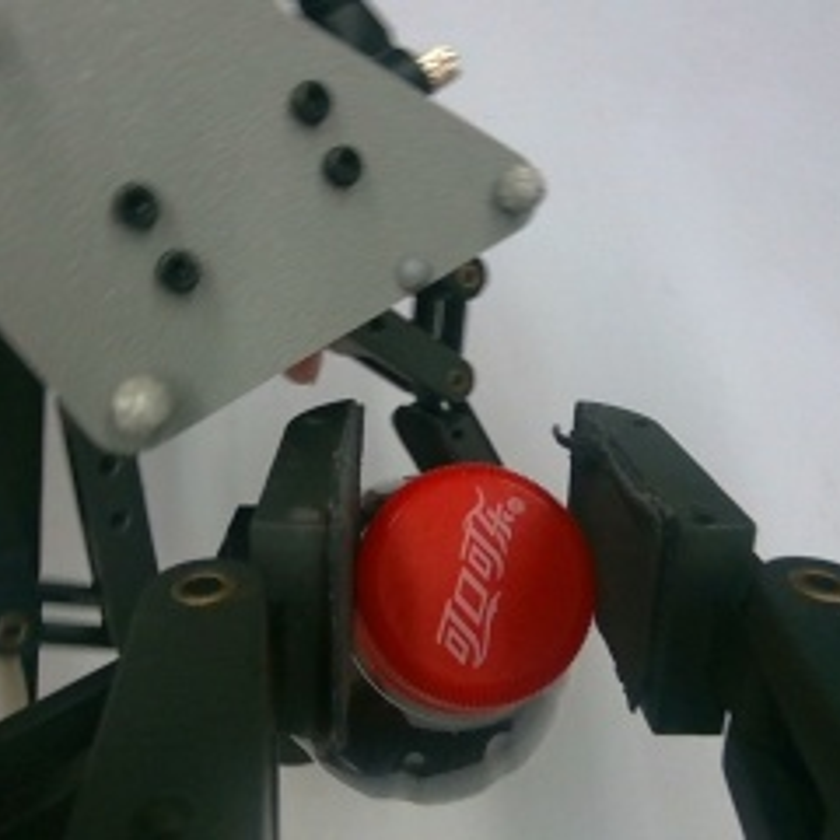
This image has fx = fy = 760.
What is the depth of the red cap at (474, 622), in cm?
10.6
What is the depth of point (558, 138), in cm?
36.0
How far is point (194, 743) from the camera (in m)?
0.065
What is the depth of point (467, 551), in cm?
10.7
